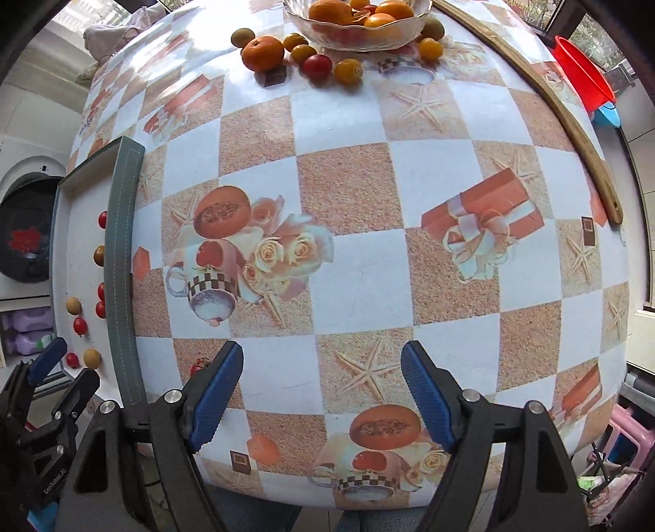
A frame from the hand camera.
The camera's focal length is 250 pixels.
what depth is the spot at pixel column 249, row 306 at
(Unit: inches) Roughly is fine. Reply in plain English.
Measured from the camera, the spot at pixel column 249, row 306 is 7 inches away.
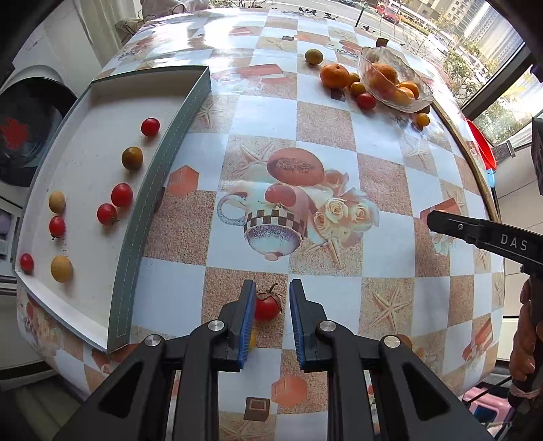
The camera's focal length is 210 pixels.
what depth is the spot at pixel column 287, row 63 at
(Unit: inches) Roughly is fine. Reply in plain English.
Measured from the camera, the spot at pixel column 287, row 63 is 9 inches away.
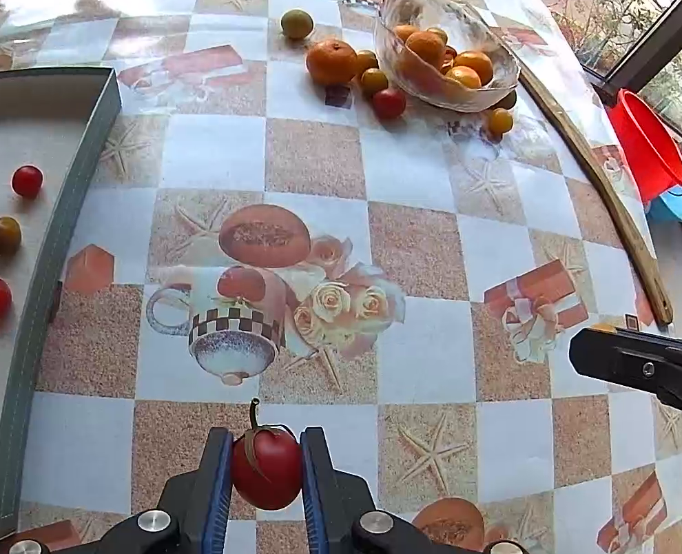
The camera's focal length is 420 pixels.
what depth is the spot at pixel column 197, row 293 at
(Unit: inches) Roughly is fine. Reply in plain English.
Measured from the camera, the spot at pixel column 197, row 293 is 9 inches away.
